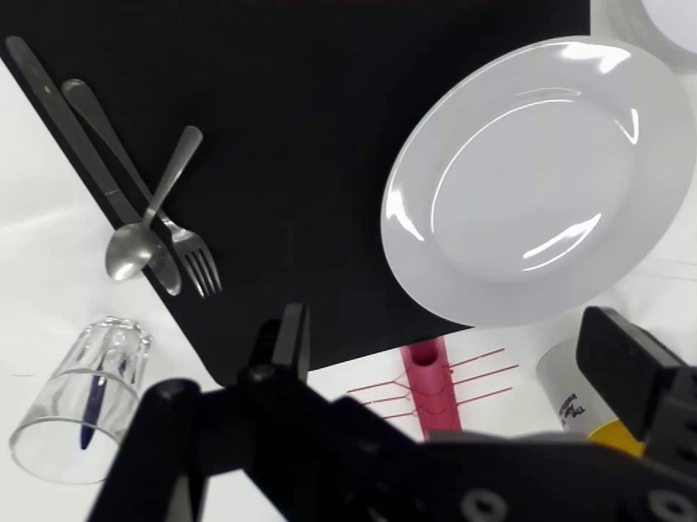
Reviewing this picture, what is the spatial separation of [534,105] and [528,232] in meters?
0.11

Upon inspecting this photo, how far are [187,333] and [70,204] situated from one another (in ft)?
0.48

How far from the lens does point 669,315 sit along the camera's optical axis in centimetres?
49.3

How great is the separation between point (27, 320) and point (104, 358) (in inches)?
3.68

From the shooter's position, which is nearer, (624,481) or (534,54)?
(624,481)

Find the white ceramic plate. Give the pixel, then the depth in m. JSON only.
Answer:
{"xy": [534, 185], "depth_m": 0.390}

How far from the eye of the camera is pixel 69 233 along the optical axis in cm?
39.0

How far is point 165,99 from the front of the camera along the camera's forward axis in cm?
33.7

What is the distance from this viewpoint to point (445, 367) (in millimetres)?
493

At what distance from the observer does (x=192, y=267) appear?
41.0 cm

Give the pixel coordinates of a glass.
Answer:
(64,399)

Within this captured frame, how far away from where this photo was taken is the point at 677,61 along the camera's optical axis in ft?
1.15

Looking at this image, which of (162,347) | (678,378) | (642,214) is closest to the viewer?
(678,378)

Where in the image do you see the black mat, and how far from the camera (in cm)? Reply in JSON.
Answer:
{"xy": [294, 166], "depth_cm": 37.0}

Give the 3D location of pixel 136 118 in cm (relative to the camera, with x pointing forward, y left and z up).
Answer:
(34.2, 14.7, 9.9)

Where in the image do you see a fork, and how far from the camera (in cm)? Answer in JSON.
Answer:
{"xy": [186, 243], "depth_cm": 39.6}

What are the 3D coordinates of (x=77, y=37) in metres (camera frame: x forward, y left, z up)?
(0.315, 0.172, 0.143)

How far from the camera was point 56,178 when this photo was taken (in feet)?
1.20

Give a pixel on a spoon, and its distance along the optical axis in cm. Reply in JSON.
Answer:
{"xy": [131, 249], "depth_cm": 38.5}

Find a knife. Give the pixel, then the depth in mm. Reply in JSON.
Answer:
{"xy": [80, 141], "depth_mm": 347}

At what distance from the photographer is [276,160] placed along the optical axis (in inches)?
14.41

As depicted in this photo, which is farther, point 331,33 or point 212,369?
point 212,369

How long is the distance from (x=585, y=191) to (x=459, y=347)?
0.19 m
